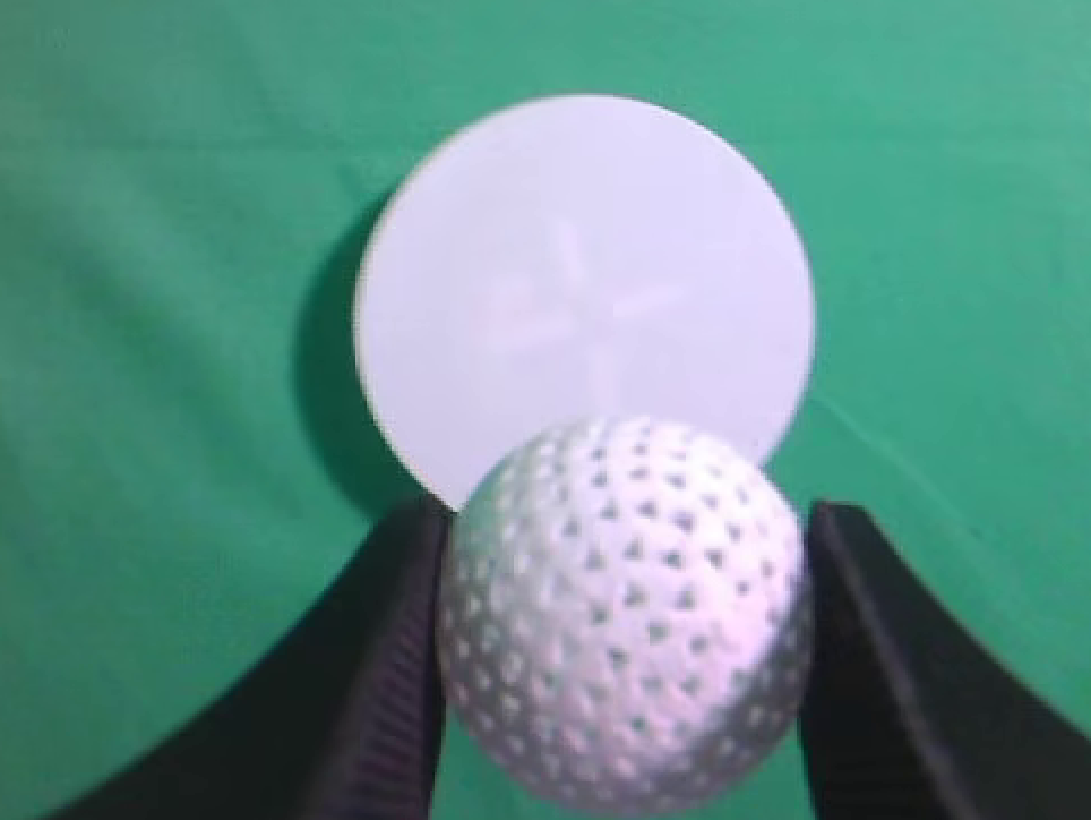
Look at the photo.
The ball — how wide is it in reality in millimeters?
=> About 34 mm.
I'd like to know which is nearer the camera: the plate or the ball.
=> The ball.
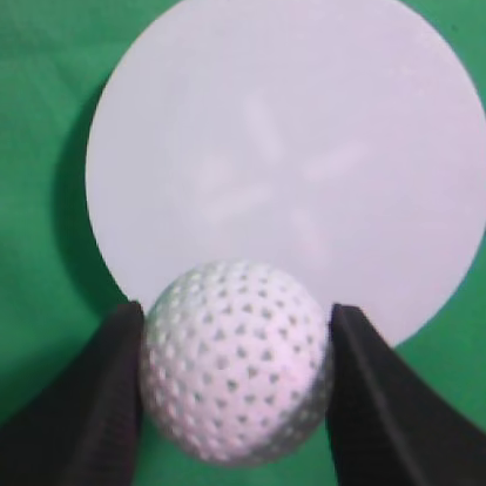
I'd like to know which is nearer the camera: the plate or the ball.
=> The ball.
